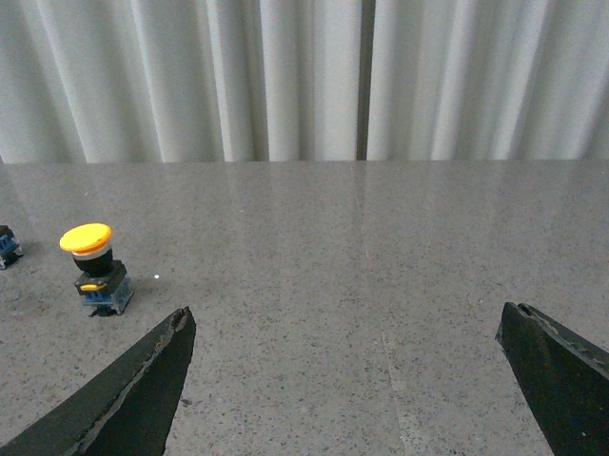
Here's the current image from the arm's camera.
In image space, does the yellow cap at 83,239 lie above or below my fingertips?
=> above
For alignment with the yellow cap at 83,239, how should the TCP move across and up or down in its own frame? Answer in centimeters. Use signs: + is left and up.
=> (19.0, -9.0)
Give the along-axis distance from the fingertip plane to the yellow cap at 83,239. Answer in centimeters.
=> 18.7
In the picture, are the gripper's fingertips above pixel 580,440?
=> yes
